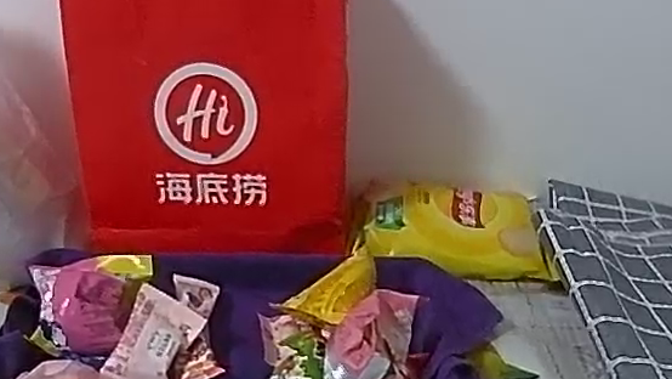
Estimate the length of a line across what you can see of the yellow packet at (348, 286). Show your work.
Physical size ≈ 6.5 cm
Edge pixels: (302, 319), (374, 268)
Size in pixels = √((374 − 302)² + (319 − 268)²) = 88 px
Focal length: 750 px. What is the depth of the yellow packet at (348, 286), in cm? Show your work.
Distance = focal length × physical size ÷ size in pixels = 750 × 6.5 ÷ 88 = 55.4 cm
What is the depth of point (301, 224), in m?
0.62
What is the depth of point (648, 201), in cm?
75.5
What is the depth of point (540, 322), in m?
0.60
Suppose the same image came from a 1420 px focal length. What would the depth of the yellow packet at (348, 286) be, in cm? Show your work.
Distance = focal length × physical size ÷ size in pixels = 1420 × 6.5 ÷ 88 = 104.9 cm
